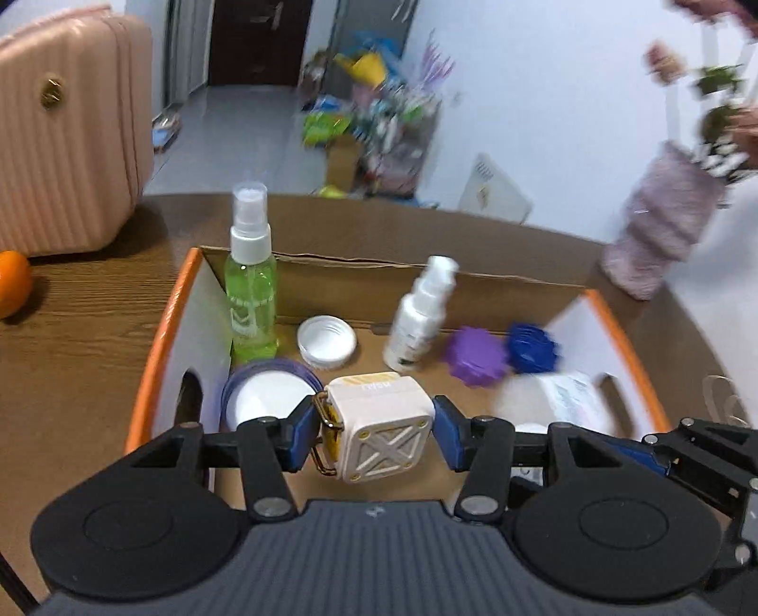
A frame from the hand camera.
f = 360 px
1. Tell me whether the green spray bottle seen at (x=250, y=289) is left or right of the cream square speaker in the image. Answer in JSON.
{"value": "left"}
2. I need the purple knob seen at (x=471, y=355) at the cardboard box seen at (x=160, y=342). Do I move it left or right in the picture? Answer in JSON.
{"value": "left"}
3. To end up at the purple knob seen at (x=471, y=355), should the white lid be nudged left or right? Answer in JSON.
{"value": "right"}
